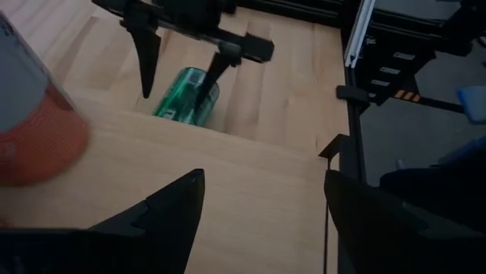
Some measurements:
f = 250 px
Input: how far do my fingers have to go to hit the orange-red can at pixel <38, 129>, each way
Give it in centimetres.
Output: left: 11.8 cm; up: 1.6 cm; forward: 2.5 cm
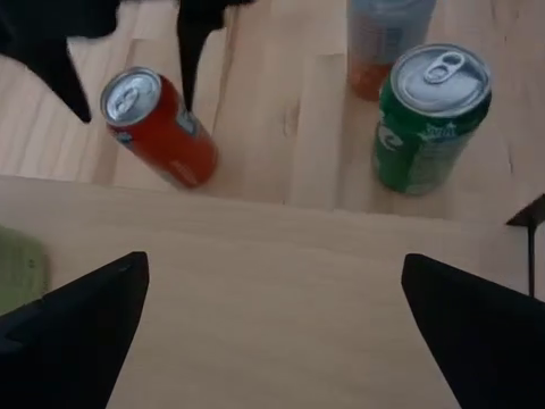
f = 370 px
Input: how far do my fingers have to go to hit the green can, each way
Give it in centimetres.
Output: right: 9.8 cm; up: 3.1 cm; forward: 12.6 cm
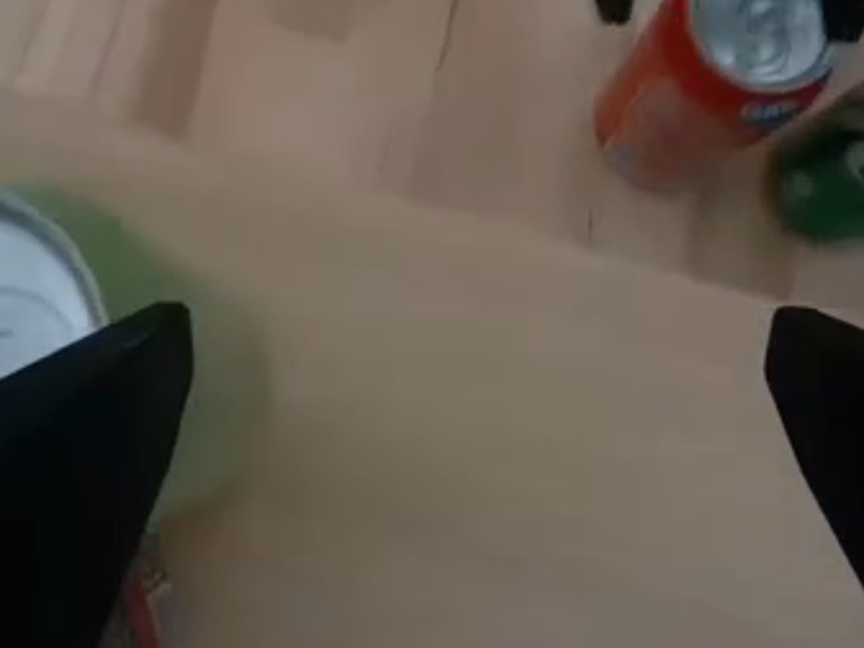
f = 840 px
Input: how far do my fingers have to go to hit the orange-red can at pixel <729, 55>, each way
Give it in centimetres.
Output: right: 9.7 cm; up: 0.6 cm; forward: 18.6 cm
